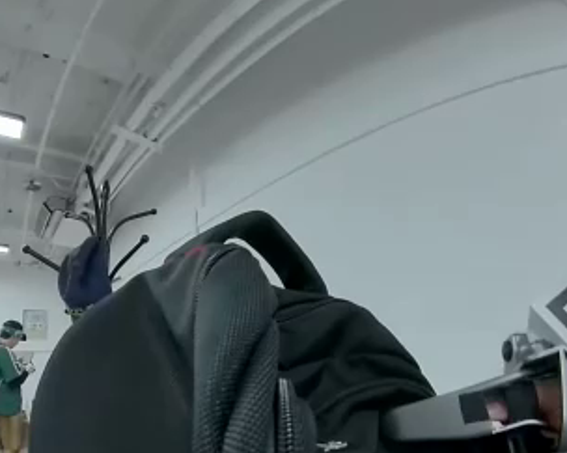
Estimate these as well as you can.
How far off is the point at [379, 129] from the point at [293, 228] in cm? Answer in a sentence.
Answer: In the real scene, the point at [293, 228] and the point at [379, 129] are separated by 62 centimeters, point to point.
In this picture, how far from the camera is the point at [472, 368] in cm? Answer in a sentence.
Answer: The image puts the point at [472, 368] at a depth of 78 centimeters.
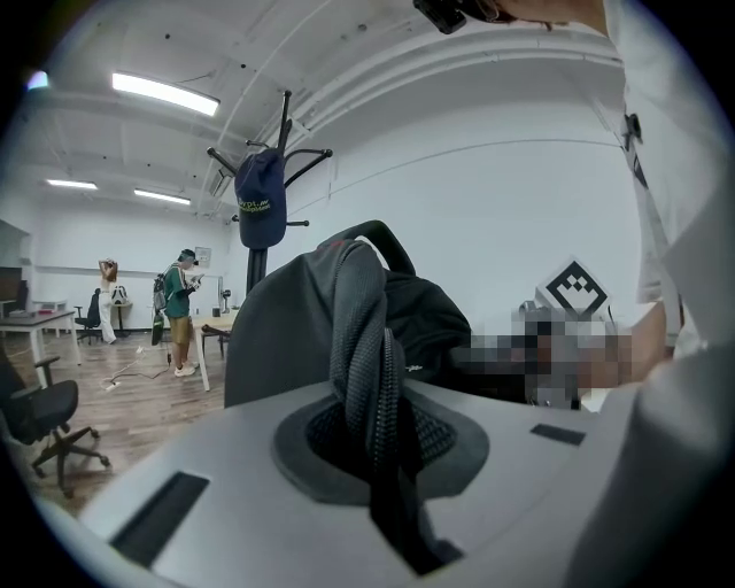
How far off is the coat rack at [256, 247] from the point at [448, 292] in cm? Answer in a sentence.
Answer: In the real scene, the point at [448, 292] and the coat rack at [256, 247] are separated by 96 centimeters, point to point.
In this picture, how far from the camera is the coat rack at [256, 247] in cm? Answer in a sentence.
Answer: The image puts the coat rack at [256, 247] at a depth of 38 centimeters.
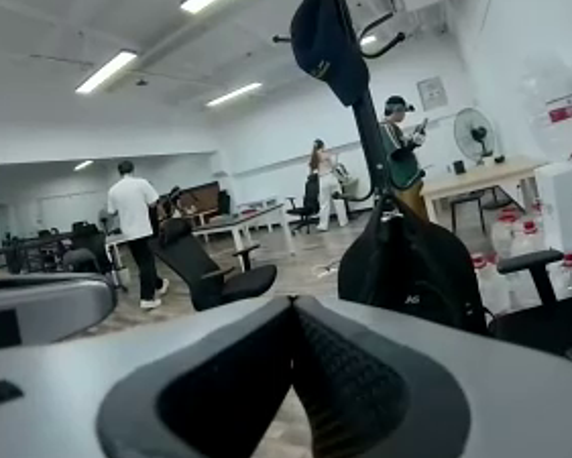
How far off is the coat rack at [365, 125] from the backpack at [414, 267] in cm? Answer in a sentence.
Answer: In the real scene, the backpack at [414, 267] and the coat rack at [365, 125] are separated by 33 centimeters, point to point.
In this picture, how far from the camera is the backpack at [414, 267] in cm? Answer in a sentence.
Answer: The image puts the backpack at [414, 267] at a depth of 61 centimeters.
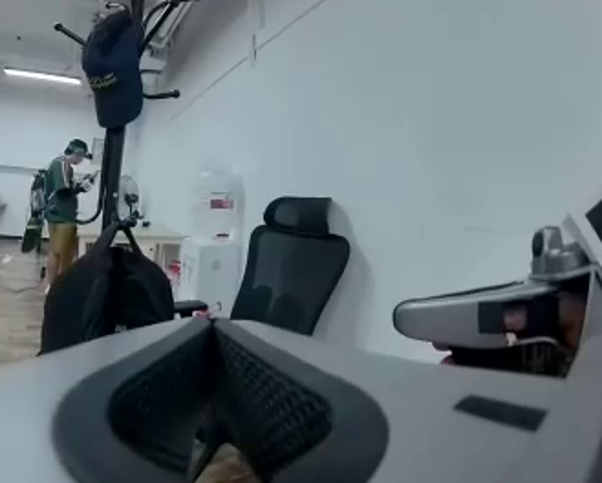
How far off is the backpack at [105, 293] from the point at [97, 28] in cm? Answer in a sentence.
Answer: In the real scene, the point at [97, 28] and the backpack at [105, 293] are separated by 55 centimeters, point to point.
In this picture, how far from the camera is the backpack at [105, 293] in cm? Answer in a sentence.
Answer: The image puts the backpack at [105, 293] at a depth of 43 centimeters.
